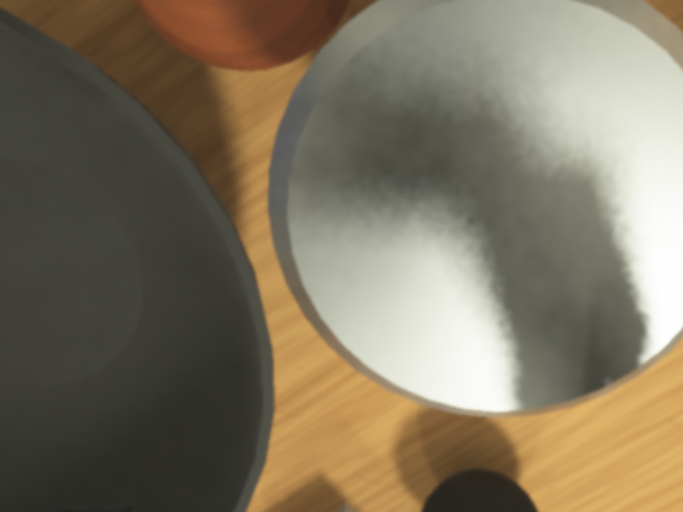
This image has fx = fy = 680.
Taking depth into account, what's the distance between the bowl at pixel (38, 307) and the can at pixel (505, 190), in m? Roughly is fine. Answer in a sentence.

The distance from the bowl at pixel (38, 307) to the can at pixel (505, 190) is 0.19 meters.

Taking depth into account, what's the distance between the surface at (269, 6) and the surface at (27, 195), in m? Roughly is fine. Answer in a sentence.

The distance from the surface at (269, 6) to the surface at (27, 195) is 0.12 meters.

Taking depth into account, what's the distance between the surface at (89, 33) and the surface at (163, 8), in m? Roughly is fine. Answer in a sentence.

The distance from the surface at (89, 33) to the surface at (163, 8) is 0.07 meters.

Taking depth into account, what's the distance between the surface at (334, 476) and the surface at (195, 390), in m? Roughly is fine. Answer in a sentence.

The distance from the surface at (334, 476) to the surface at (195, 390) is 0.06 meters.

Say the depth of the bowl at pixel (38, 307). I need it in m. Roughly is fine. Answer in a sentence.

Seen from the camera, the bowl at pixel (38, 307) lies at a depth of 0.24 meters.

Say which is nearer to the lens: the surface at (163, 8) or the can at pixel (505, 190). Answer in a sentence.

Comparing the surface at (163, 8) and the can at pixel (505, 190), the smaller distance from the camera belongs to the can at pixel (505, 190).

